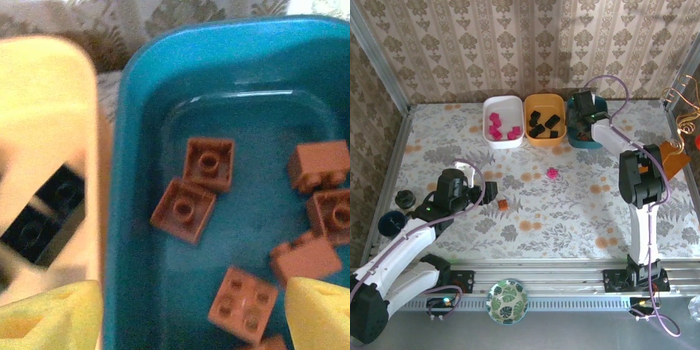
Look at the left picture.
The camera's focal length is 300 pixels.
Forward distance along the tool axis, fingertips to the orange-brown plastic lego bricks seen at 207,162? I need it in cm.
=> 12.4 centimeters
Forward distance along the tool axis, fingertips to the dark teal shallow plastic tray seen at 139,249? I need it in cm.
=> 7.2 centimeters
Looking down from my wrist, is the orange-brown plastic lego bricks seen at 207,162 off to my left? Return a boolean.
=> False
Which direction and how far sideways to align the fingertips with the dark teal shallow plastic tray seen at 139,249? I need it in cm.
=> 3.1 centimeters to the left
